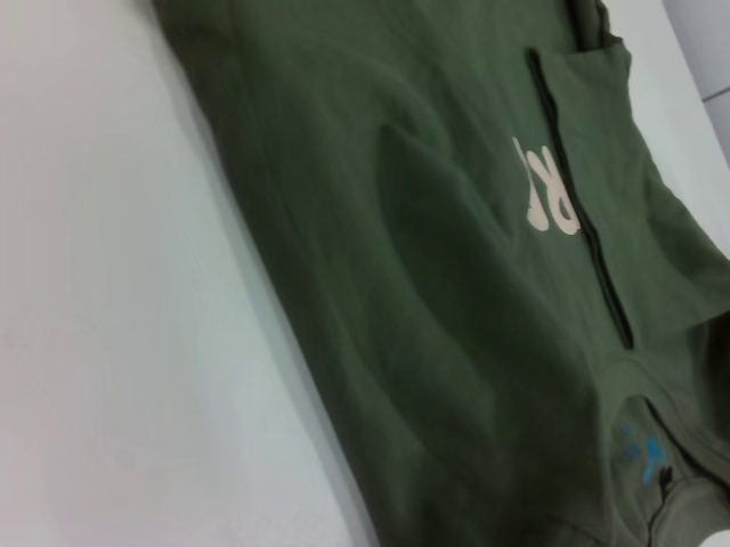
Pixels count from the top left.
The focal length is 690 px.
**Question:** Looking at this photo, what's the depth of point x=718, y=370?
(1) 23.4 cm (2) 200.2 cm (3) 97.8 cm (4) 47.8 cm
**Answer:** (4)

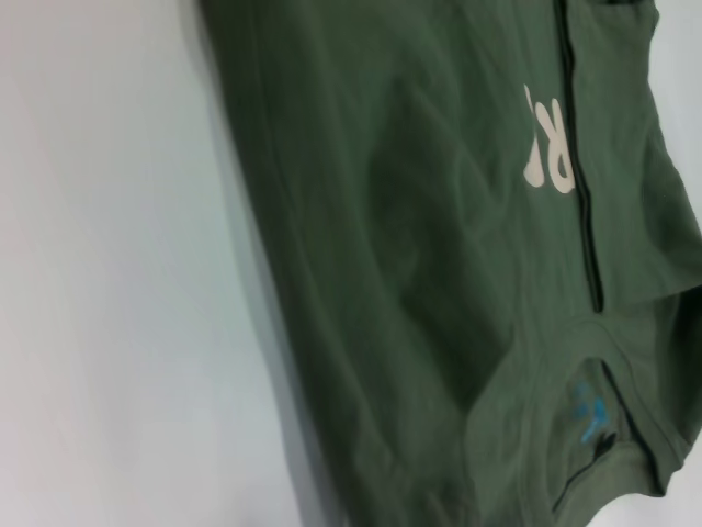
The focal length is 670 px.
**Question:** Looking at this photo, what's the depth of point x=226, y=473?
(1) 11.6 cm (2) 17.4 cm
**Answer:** (2)

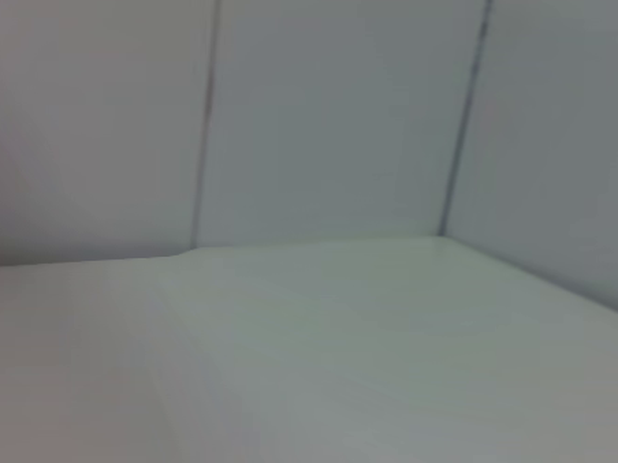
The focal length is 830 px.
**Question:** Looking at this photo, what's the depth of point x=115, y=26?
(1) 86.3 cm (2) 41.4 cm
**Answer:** (1)

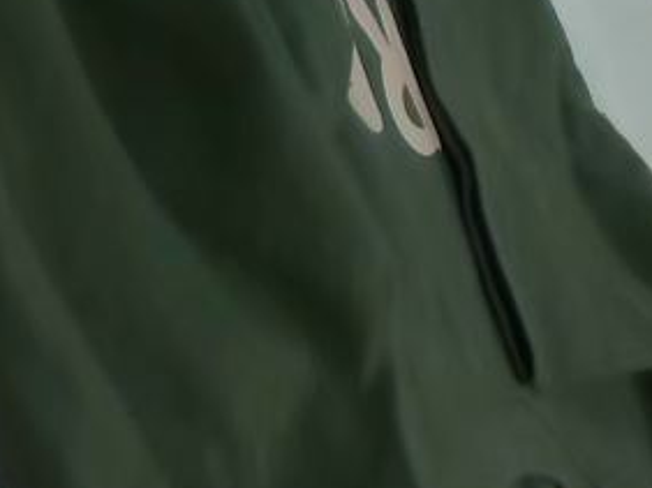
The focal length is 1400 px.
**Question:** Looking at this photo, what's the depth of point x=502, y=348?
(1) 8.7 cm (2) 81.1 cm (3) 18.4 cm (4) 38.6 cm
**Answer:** (4)

